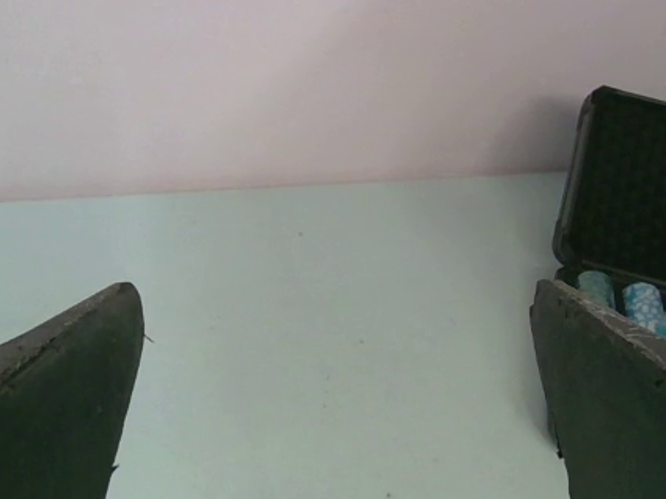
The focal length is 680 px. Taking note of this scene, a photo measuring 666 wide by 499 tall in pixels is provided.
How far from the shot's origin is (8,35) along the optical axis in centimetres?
61.8

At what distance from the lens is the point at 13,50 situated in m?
0.630

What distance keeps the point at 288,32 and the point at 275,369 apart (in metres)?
0.341

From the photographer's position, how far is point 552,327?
0.134 meters

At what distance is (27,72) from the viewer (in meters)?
0.648

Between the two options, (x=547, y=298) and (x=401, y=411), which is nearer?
(x=547, y=298)

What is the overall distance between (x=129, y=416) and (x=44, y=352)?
50.1 centimetres

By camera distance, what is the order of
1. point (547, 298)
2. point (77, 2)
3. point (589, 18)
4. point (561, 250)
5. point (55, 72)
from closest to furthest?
point (547, 298) → point (77, 2) → point (55, 72) → point (561, 250) → point (589, 18)

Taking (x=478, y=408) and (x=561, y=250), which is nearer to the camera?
(x=478, y=408)

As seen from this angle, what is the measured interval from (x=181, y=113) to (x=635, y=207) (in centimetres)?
50.3

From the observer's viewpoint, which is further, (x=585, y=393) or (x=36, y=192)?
(x=36, y=192)

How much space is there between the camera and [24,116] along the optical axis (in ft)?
2.226

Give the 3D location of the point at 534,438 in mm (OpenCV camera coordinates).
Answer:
(183, 171, 615)

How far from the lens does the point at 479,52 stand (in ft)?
2.534

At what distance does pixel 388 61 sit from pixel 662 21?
35.7 cm

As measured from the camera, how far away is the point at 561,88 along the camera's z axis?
0.846 m

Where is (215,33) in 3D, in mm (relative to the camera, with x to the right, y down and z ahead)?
(-118, -218, 671)

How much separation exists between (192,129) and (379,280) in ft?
0.866

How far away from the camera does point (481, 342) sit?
2.258ft

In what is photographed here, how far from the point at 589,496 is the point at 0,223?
2.333 feet

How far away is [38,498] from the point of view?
3.96 inches

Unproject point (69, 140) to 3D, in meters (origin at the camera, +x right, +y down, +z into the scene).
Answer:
(-0.278, -0.116, 0.711)

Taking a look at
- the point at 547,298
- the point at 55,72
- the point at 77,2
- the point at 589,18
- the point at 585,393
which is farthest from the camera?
the point at 589,18
